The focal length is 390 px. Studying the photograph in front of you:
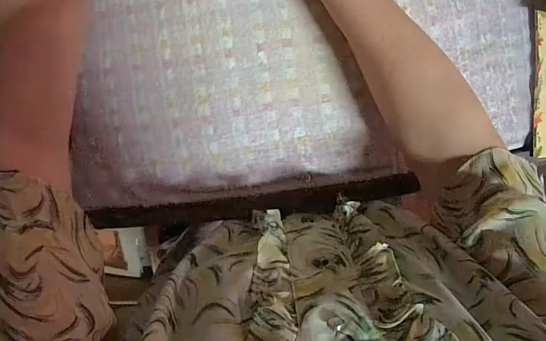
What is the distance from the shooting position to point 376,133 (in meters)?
0.368

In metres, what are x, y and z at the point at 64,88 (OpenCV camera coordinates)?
(-0.147, -0.053, 0.244)

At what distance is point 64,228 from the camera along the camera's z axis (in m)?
0.219

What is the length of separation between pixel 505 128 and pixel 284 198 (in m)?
0.247

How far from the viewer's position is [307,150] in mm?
369

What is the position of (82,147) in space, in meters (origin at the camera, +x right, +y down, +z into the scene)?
(-0.188, -0.018, 0.356)

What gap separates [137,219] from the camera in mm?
368

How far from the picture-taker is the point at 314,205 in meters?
0.360

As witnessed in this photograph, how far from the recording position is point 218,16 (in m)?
0.340

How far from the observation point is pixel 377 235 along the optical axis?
0.285 metres

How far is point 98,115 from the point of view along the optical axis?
352 mm

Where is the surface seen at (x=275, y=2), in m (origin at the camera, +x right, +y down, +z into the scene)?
(0.002, -0.153, 0.336)

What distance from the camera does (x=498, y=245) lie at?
23.2cm
